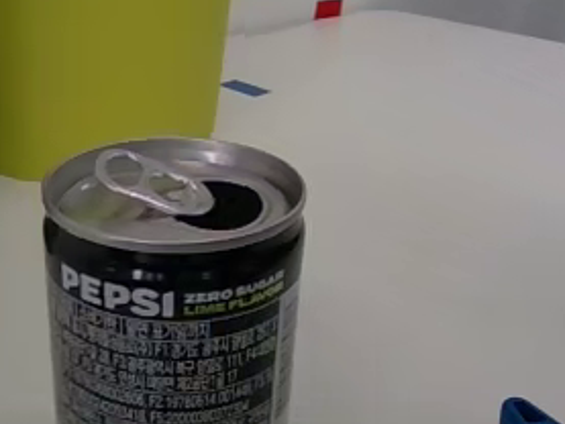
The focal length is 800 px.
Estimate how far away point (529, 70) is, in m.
0.64
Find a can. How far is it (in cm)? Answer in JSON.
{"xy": [172, 304], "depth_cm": 14.1}
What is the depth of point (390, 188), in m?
0.42
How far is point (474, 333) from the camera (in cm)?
29.8
